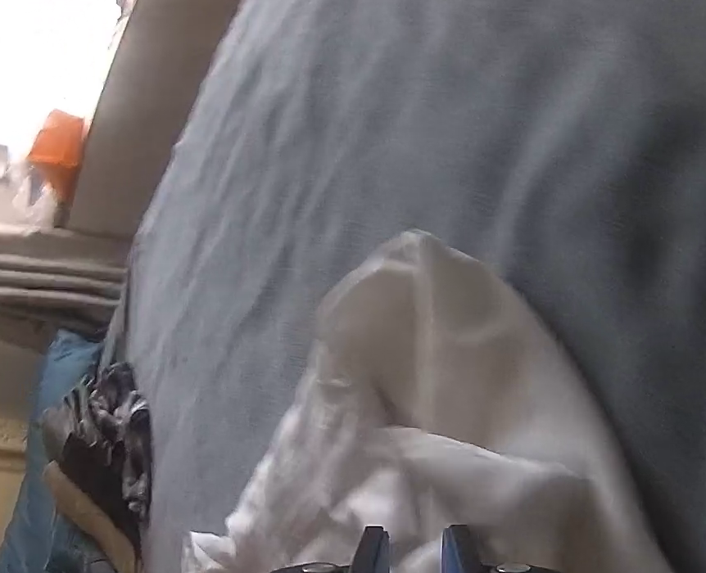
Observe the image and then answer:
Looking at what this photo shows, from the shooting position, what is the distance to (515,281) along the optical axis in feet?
0.697

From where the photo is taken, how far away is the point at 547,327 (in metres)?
0.195

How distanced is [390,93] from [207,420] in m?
0.314

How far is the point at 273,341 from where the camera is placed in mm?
404

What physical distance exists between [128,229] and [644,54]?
1812 millimetres

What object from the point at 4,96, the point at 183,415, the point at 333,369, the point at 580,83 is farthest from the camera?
the point at 4,96

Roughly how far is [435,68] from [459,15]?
0.101 feet

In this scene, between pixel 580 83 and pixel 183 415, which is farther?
pixel 183 415

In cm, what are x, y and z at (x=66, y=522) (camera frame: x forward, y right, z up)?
(79.8, -44.0, -33.2)

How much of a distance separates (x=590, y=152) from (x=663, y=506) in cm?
11.7

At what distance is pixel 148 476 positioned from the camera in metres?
0.696

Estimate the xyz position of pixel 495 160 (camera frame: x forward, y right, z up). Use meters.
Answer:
(0.240, 0.056, 0.052)

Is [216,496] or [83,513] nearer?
[216,496]

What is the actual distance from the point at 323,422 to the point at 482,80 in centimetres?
16.8

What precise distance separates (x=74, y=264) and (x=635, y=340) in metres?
1.779

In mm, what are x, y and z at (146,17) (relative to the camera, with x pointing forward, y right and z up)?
(1358, -516, 681)

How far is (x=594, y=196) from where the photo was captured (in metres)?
0.188

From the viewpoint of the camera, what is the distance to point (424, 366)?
0.220 m

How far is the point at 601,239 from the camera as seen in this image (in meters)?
0.183

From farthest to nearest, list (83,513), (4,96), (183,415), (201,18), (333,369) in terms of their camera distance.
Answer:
(4,96) > (201,18) > (83,513) > (183,415) > (333,369)

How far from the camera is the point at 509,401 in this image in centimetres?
19.2

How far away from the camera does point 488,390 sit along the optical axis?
198 mm

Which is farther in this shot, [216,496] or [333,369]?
[216,496]
